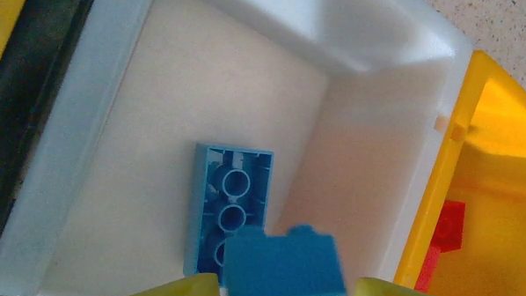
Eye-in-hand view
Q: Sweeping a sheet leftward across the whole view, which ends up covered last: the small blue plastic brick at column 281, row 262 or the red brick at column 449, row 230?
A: The small blue plastic brick.
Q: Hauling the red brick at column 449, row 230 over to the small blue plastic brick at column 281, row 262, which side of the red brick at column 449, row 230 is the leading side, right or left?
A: Left.
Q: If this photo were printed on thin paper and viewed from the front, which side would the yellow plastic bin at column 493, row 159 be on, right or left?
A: Right.
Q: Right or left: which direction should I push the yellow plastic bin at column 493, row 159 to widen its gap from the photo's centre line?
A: Right.
